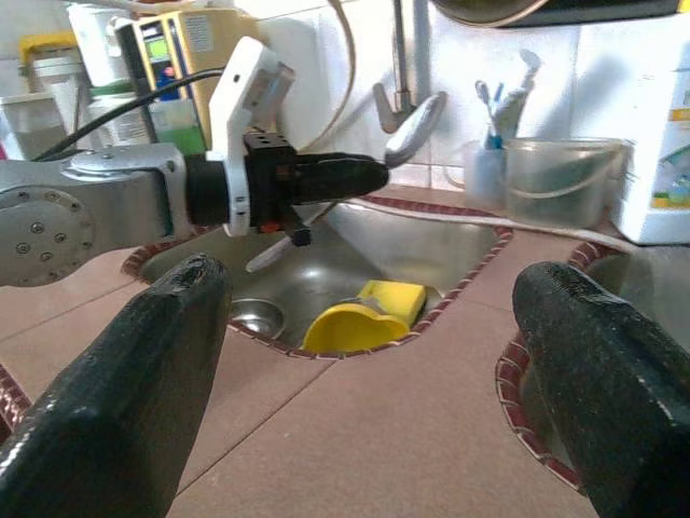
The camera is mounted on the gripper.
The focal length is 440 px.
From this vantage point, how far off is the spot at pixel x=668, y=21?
43.2 cm.
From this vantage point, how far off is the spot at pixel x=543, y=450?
23.7 cm.
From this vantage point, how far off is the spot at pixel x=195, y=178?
25.7 cm.
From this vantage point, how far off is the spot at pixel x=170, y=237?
26.7 cm.
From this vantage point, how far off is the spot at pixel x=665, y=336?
6.7 cm.
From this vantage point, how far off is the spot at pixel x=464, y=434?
25.1 cm.
